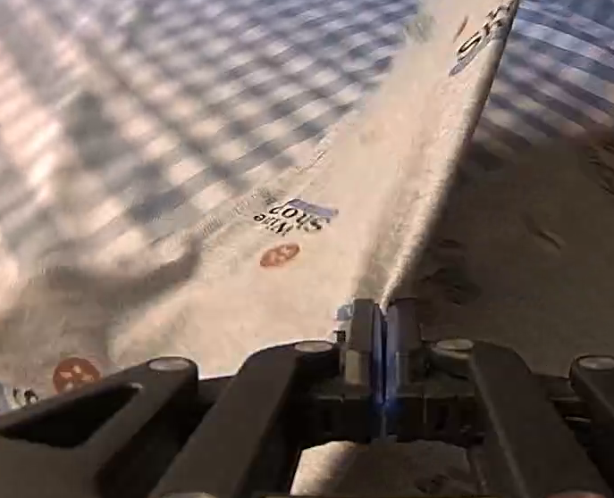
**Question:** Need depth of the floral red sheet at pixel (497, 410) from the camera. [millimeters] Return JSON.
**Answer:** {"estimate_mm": null}

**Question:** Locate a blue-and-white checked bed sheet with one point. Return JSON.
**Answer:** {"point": [63, 38]}

